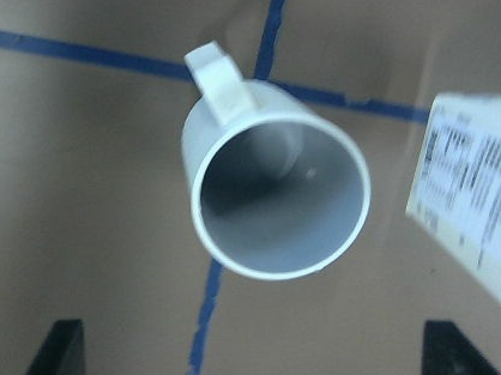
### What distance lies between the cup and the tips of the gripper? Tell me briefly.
Something like 23 cm.

